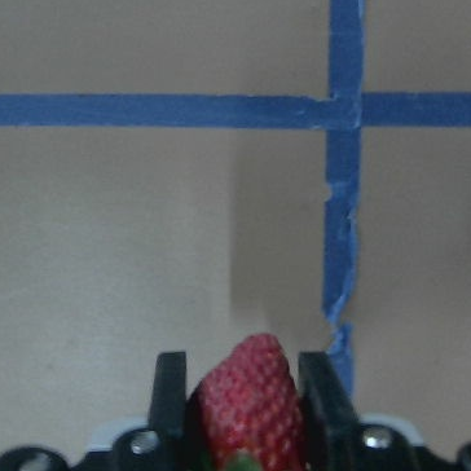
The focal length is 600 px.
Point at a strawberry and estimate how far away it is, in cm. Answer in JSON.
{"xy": [245, 399], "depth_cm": 13.2}
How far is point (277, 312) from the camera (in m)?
0.182
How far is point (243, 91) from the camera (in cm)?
17.8
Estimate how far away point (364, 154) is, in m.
0.174
